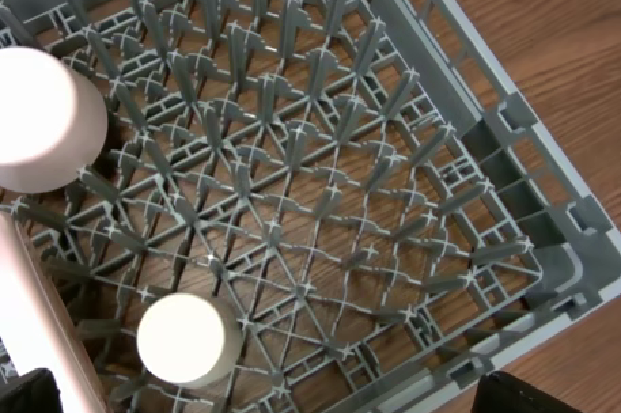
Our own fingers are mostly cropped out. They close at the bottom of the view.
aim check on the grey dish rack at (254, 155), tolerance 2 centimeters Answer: no
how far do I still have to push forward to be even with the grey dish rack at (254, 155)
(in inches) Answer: Estimated 13.0 inches.
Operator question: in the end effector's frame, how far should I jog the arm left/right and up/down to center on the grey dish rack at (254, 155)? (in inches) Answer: It's 0.6 inches to the left and 1.2 inches down.
